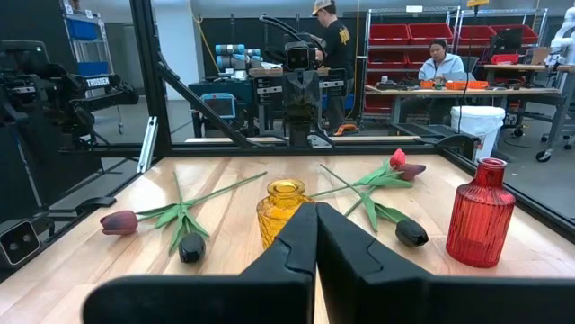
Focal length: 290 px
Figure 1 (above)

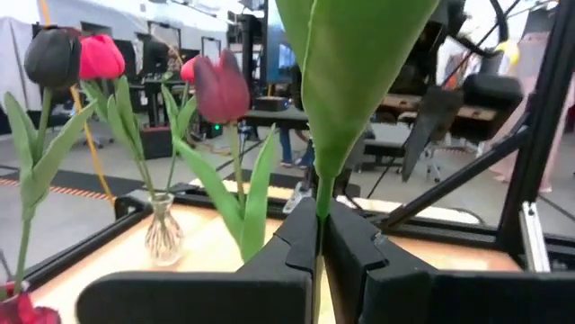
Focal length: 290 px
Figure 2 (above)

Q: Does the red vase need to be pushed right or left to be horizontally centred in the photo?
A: Right.
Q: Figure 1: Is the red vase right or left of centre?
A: Right.
